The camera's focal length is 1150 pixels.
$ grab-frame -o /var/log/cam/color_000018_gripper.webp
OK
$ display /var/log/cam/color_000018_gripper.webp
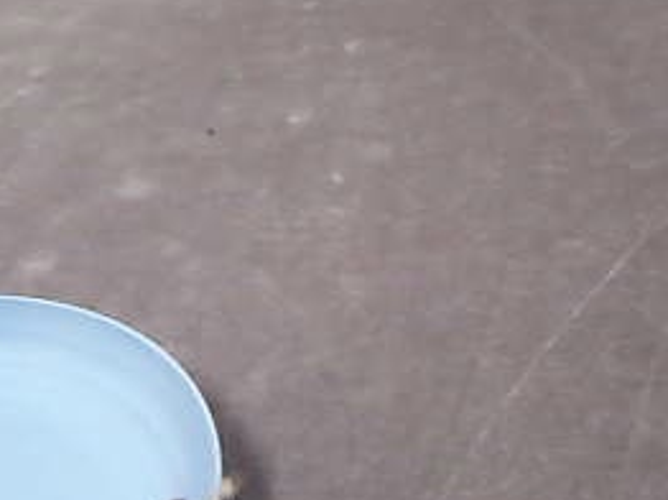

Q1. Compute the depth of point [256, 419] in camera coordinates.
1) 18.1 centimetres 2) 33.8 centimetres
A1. 2

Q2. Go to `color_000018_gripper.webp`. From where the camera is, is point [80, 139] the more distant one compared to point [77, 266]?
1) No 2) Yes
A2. 2

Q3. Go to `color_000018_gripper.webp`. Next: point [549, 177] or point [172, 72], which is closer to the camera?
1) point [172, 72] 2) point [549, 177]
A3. 2

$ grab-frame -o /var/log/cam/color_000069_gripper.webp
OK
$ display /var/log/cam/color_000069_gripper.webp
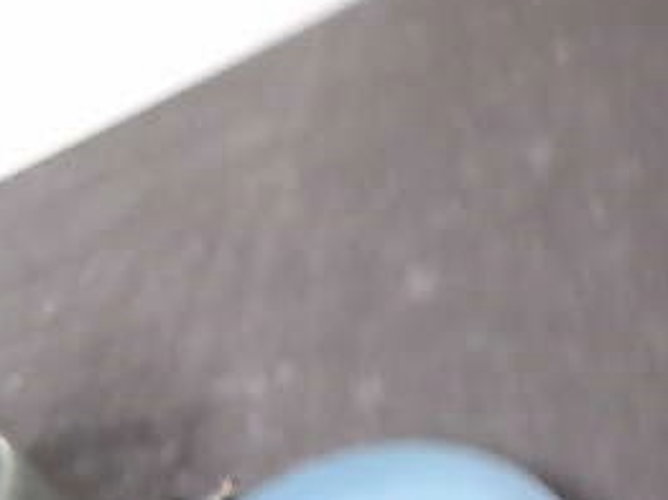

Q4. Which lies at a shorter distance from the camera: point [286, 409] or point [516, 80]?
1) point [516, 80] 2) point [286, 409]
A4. 2

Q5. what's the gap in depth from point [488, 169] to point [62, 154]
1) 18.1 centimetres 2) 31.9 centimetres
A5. 2

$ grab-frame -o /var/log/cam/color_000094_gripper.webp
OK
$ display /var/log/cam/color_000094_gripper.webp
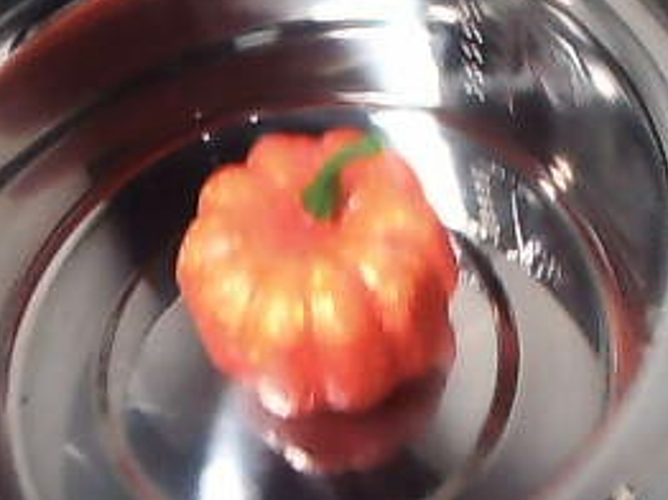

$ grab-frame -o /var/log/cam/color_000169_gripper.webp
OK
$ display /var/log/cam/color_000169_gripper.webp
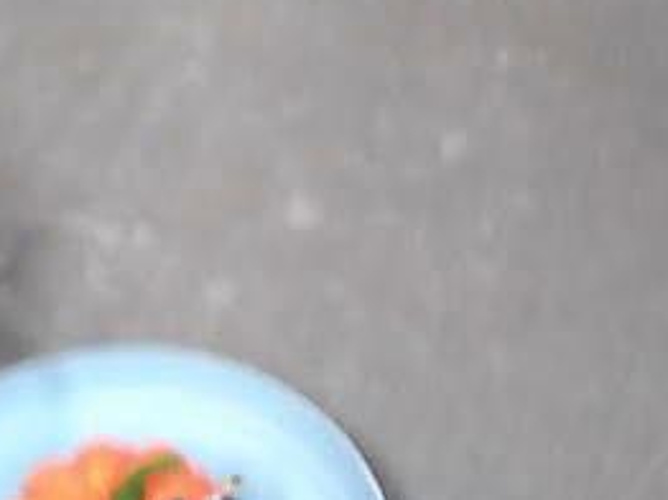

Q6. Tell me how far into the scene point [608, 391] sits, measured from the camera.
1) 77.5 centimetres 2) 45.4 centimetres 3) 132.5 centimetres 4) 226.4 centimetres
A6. 2

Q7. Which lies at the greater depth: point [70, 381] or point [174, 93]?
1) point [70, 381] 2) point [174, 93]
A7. 2

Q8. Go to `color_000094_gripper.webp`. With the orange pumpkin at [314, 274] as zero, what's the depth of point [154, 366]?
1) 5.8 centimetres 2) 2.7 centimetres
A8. 1

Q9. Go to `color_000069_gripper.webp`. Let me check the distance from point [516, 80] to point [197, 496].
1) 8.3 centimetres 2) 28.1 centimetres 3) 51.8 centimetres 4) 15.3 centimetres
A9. 2

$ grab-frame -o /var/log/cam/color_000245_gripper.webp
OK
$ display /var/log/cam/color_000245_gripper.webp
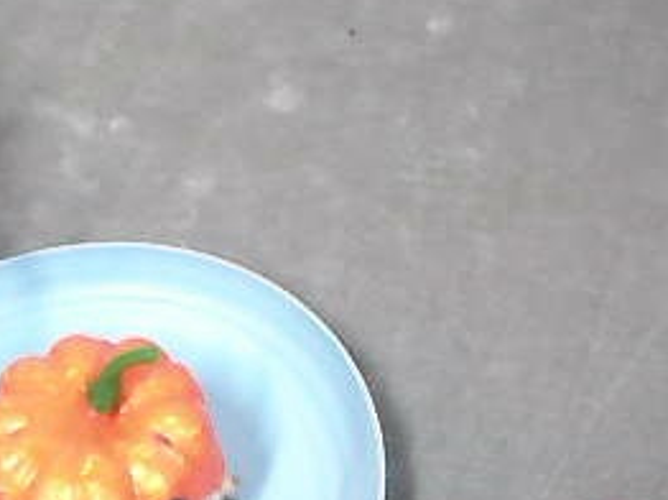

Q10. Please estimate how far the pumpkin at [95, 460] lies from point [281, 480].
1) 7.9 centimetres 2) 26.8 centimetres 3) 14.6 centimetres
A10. 1

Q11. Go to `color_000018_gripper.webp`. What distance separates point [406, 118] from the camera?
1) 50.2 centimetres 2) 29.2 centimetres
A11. 1

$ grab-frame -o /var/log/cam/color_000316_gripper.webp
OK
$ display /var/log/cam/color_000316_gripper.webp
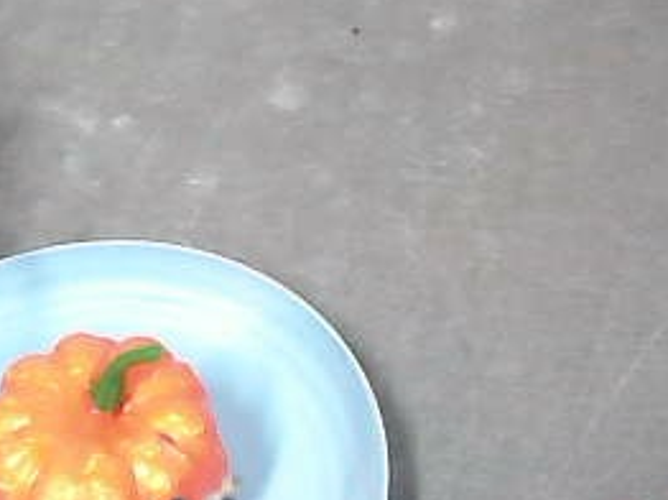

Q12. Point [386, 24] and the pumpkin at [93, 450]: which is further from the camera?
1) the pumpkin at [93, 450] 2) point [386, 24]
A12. 2

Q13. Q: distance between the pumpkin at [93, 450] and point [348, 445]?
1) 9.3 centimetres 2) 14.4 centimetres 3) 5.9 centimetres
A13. 1

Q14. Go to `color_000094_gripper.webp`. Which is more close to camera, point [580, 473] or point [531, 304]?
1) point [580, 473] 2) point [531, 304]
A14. 1

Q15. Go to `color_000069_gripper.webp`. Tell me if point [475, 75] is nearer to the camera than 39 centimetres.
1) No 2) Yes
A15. 1

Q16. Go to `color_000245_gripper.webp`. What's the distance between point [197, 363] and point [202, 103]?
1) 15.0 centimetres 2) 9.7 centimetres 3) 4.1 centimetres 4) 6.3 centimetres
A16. 1

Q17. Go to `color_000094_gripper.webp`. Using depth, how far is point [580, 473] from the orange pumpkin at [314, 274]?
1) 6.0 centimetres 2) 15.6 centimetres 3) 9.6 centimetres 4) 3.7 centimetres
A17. 3

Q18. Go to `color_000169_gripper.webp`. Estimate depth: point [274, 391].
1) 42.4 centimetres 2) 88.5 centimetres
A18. 1

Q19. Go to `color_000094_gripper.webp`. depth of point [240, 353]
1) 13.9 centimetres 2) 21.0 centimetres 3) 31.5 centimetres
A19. 3

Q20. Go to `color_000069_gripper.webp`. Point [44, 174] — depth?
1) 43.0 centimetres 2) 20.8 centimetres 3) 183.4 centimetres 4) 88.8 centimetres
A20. 4

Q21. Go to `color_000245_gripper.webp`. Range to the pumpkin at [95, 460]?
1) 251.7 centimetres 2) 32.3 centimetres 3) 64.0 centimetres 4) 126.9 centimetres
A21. 2

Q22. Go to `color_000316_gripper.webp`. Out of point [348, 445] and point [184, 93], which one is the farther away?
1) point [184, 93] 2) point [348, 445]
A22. 1

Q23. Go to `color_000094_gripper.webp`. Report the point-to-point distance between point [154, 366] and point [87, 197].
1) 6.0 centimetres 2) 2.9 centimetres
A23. 1

